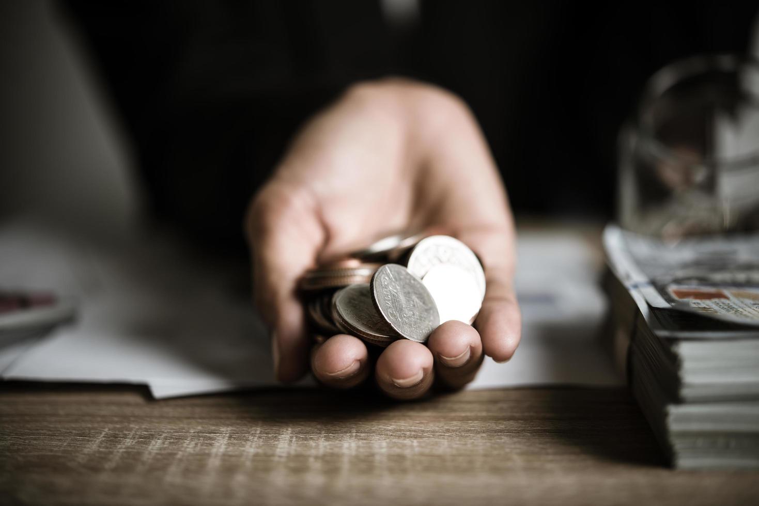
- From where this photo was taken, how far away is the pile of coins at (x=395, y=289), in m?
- That's 0.201 m.
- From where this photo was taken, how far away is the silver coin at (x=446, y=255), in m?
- That's 0.225 m.
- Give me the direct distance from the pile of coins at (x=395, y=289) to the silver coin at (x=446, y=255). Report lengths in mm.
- Best guess: 31 mm.
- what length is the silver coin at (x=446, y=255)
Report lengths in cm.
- Estimated 2.5 cm.
